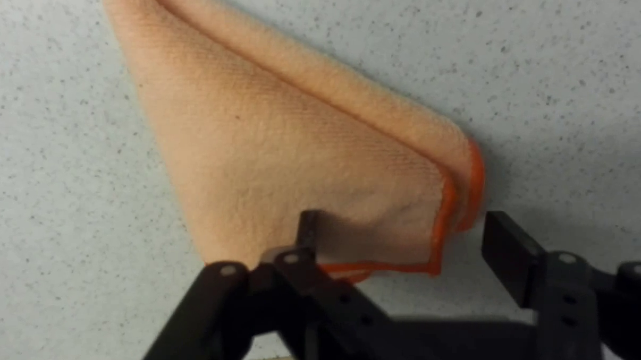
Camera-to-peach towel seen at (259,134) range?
150 mm.
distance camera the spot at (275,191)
157 mm.
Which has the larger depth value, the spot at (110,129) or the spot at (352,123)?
The spot at (110,129).
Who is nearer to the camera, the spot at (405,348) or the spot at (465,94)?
The spot at (405,348).
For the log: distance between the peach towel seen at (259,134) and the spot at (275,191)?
24 mm.
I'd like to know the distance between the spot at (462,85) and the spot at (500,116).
23 mm.
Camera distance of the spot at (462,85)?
172 mm.
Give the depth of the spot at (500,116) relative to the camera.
175 mm.
